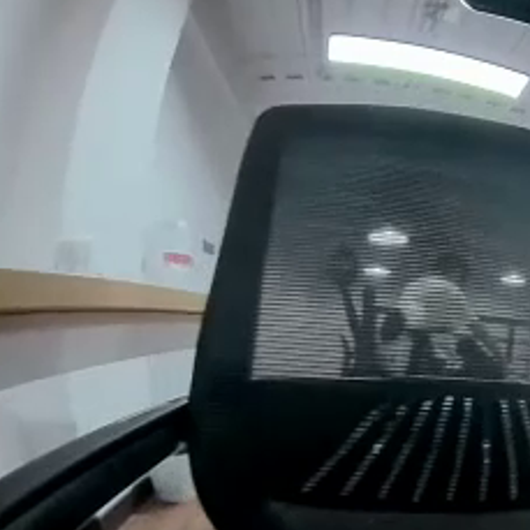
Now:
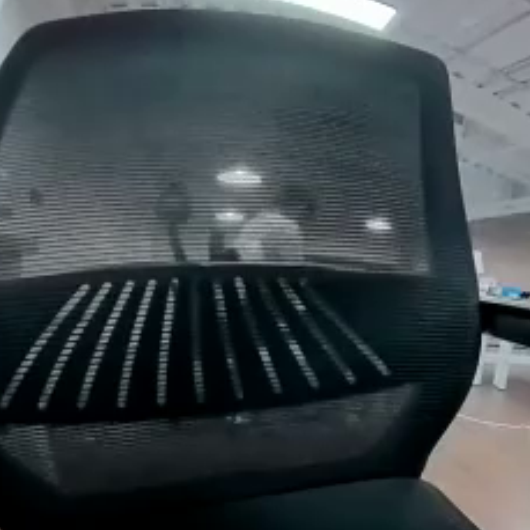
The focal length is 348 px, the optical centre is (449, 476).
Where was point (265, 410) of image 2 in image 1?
[528, 511]
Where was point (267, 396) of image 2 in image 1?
out of view
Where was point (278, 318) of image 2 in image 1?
out of view
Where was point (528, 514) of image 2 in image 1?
out of view
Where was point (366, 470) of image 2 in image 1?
out of view
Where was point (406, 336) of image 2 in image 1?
out of view
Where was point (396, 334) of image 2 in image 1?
out of view
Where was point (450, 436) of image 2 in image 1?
out of view
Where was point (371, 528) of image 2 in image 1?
out of view
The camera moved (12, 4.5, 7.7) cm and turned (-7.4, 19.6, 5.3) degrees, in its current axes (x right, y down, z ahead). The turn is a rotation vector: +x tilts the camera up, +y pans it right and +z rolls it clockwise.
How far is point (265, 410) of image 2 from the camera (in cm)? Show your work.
In image 1: (528, 511)
Lens distortion: too large to triangulate
Depth by eye ≈ 28.3 cm
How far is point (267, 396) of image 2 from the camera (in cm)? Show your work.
In image 1: out of view, so can't triangulate
Depth by eye ≈ 27.6 cm
